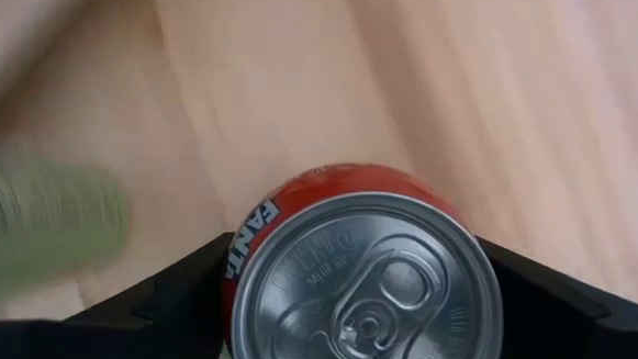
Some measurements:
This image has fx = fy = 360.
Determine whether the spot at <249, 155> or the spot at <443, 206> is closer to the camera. the spot at <443, 206>
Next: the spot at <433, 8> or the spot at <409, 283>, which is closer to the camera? the spot at <409, 283>
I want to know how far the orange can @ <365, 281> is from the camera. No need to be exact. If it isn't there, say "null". approximately 7 cm
